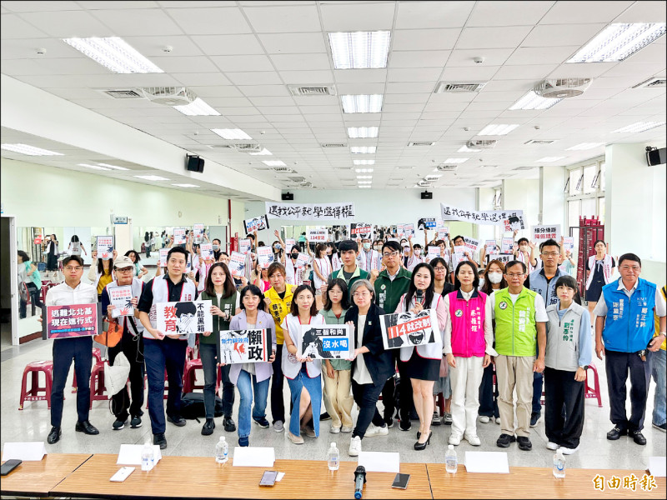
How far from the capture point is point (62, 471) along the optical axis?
9.32ft

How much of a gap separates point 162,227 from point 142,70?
9724 millimetres

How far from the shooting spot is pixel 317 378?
13.5ft

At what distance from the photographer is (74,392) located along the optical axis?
18.1 feet

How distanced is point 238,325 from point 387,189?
20.6 meters

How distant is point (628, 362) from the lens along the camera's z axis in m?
4.04

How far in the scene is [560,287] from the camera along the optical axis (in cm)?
385

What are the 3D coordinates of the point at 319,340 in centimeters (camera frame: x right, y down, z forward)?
(-11, 72, 383)

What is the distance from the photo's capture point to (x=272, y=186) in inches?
836

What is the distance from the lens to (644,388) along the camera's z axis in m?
4.00

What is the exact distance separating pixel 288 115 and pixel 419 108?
2.04 meters

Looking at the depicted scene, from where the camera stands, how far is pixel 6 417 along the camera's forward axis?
4859mm

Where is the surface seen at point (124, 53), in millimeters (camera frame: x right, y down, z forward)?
(-2110, -1984, 4895)

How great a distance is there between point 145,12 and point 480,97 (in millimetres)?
4485

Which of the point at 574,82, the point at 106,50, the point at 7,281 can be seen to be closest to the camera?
the point at 106,50

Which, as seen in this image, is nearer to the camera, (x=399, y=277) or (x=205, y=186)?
(x=399, y=277)

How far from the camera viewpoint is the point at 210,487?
265 cm

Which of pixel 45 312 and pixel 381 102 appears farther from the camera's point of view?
pixel 381 102

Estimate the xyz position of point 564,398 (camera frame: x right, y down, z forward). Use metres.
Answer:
(1.83, 1.18, 3.85)

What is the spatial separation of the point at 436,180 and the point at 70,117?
1461cm

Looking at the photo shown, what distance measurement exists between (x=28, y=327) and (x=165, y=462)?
7.19 meters

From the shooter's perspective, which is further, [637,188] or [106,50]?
[637,188]

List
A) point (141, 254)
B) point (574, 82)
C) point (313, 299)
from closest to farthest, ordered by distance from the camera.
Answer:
point (313, 299), point (574, 82), point (141, 254)
